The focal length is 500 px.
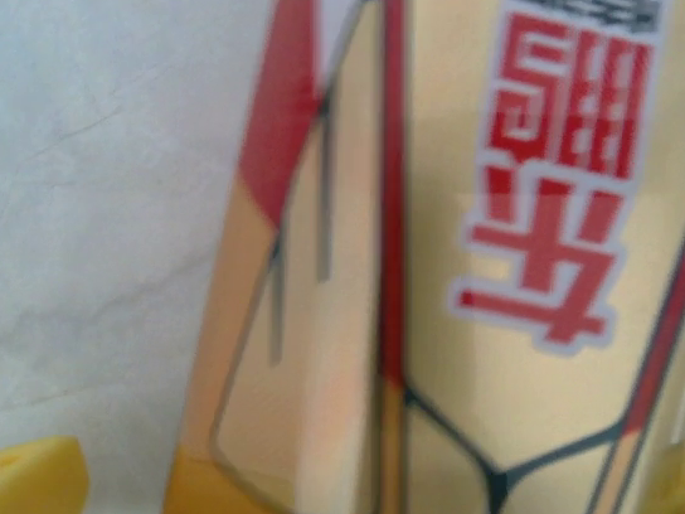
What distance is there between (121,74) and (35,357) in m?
0.064

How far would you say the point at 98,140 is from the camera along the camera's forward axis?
10.7 cm

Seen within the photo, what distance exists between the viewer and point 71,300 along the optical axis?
10.3 centimetres

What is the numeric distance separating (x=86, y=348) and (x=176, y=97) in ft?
0.191

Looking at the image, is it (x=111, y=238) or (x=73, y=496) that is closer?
(x=73, y=496)

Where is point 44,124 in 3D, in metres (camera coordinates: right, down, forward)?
(-0.066, -0.029, 0.107)

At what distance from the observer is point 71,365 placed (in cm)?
10.2

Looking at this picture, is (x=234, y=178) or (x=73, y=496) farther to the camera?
(x=234, y=178)

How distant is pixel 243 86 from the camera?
4.38 inches

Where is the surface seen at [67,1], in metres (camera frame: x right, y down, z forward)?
(-0.062, -0.057, 0.110)

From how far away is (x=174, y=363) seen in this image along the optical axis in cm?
10.4

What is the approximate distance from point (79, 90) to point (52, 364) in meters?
0.060

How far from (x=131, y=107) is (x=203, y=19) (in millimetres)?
26

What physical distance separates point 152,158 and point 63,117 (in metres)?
0.022

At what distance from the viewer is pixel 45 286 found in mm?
103

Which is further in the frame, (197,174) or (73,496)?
(197,174)

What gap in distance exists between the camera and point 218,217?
10.8 centimetres

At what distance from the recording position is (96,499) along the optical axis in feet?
0.327

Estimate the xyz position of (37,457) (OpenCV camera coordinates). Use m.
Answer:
(-0.049, 0.032, 0.076)

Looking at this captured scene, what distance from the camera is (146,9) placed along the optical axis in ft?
0.364

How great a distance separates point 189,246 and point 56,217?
3.0 cm
